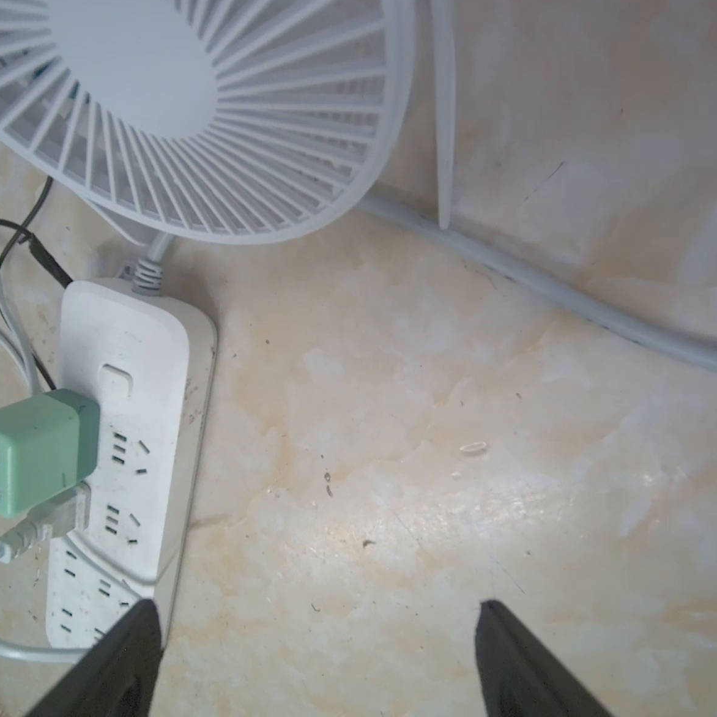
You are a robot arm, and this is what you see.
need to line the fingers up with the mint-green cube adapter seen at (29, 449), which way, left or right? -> Looks like left.
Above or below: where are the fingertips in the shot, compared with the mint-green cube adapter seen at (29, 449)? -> In the shot, the fingertips are below the mint-green cube adapter seen at (29, 449).
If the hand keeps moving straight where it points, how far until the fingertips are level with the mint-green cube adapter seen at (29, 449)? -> Roughly 73 millimetres ahead of the tips.
